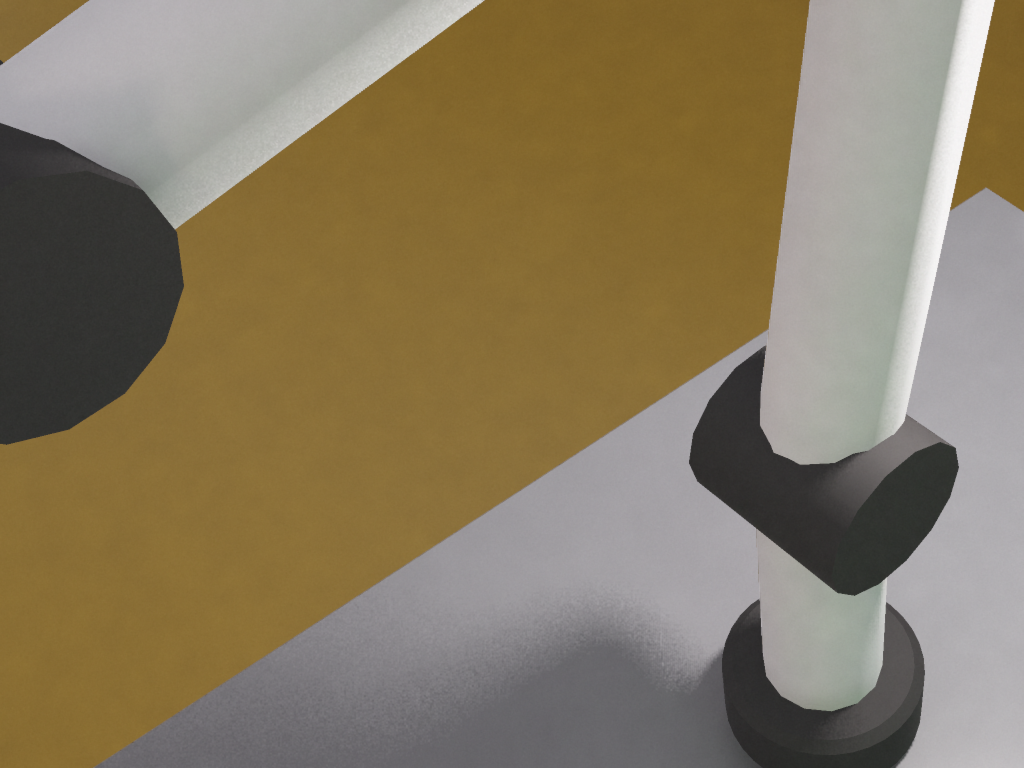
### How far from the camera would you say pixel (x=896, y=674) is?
That's 58.4 centimetres.

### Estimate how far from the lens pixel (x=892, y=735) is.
About 57.4 centimetres.

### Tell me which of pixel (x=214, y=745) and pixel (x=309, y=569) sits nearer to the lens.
Pixel (x=214, y=745) sits closer.

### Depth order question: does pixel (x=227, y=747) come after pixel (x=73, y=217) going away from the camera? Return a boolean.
True

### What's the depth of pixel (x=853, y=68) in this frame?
Approximately 38.4 centimetres.

